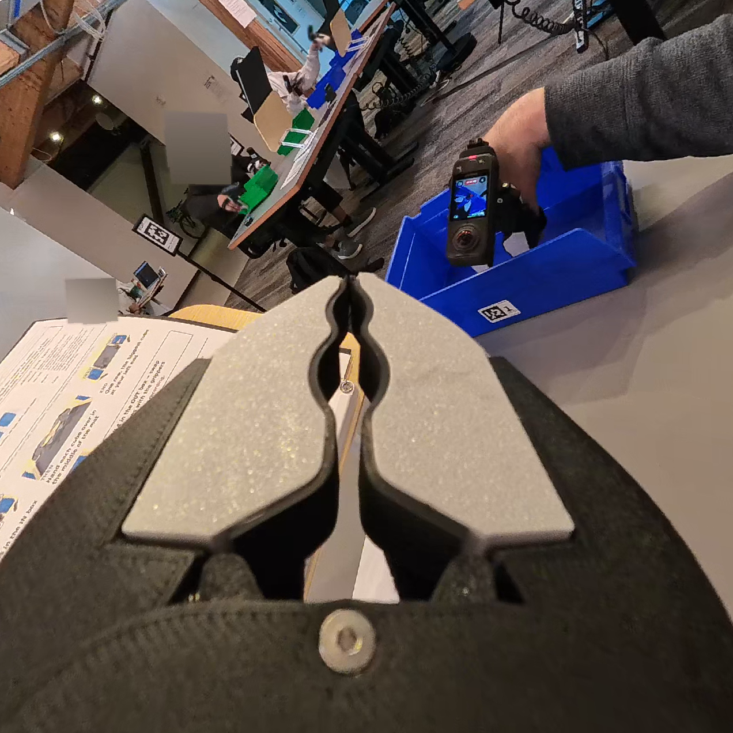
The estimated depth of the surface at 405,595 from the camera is 47.2 cm.
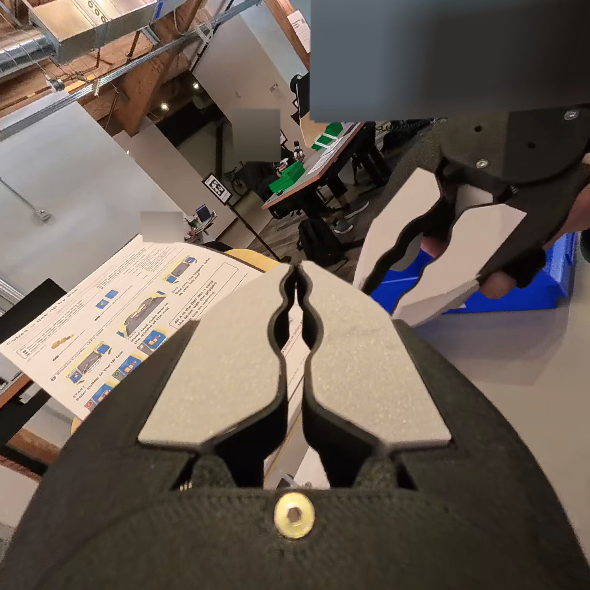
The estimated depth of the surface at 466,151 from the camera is 18.1 cm.
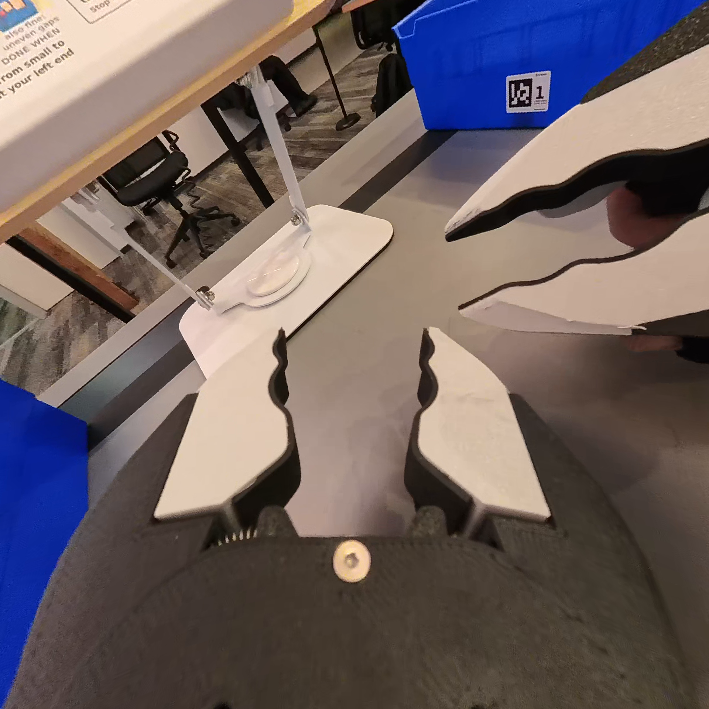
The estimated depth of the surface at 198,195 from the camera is 335.4 cm.
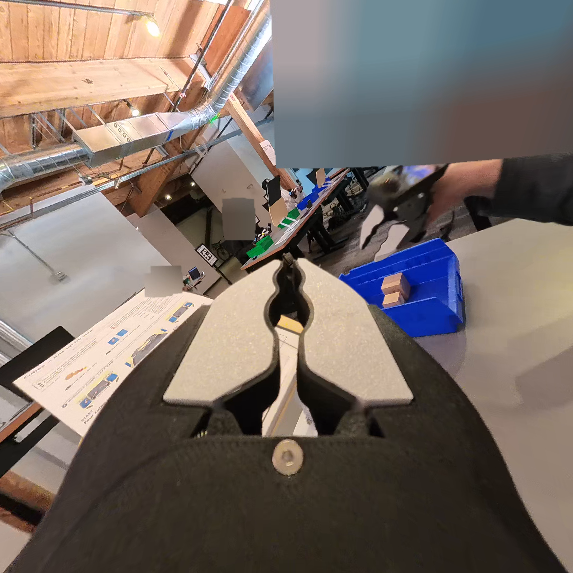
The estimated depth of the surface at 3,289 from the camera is 323.3 cm.
